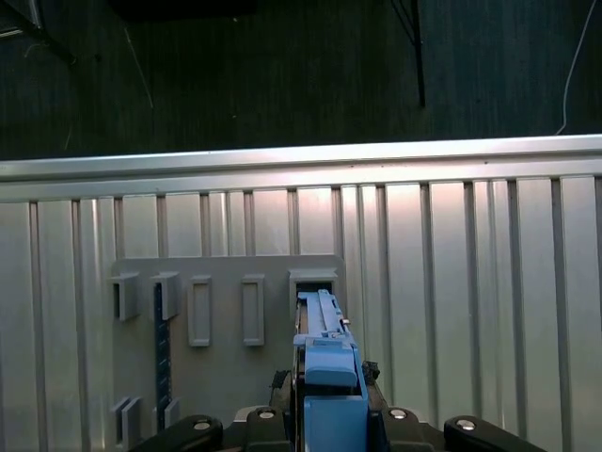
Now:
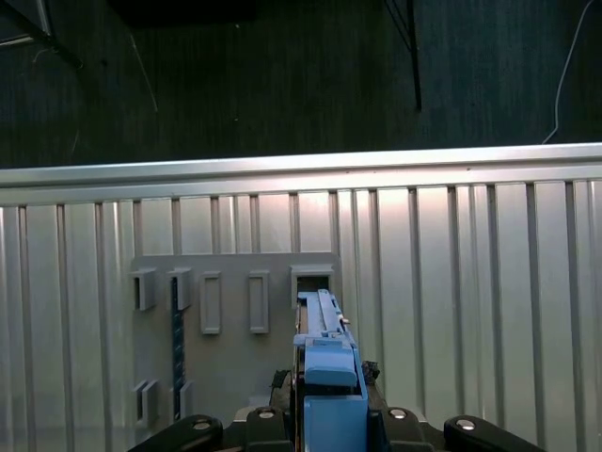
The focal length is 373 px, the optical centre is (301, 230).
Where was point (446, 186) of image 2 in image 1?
[462, 182]
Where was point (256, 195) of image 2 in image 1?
[250, 191]
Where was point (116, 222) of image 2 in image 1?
[95, 222]
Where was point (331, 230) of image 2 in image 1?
[334, 230]
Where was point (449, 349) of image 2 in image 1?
[465, 363]
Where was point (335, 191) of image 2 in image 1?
[338, 187]
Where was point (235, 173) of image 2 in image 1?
[227, 167]
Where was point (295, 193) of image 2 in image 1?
[294, 189]
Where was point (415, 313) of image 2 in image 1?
[427, 322]
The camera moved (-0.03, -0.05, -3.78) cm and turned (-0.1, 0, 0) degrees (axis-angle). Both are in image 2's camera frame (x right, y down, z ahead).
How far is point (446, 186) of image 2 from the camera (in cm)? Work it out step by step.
In image 1: (462, 182)
Lens distortion: small
With the camera's turn undone = (462, 182) rotated by (0.1, 0, 0) degrees = (462, 181)
Disparity in x = 462 − 446 = 16 px
Pixels from centre = 462 − 301 = 161 px
Depth = (focal length × move right − pixels from centre × move ahead) / disparity = (373 × (-0.03) − 161 × (-3.78)) / 16 = (-11.19 − (-608.58)) / 16 = 597.39 / 16 = 37.3 cm
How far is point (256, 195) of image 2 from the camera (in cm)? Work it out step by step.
In image 1: (250, 191)
Lens distortion: small
With the camera's turn undone = (250, 191) rotated by (0.1, 0, 0) degrees = (250, 190)
Disparity in x = 250 − 256 = -6 px, too small to triangulate
Estimated depth ≈ 37.4 cm
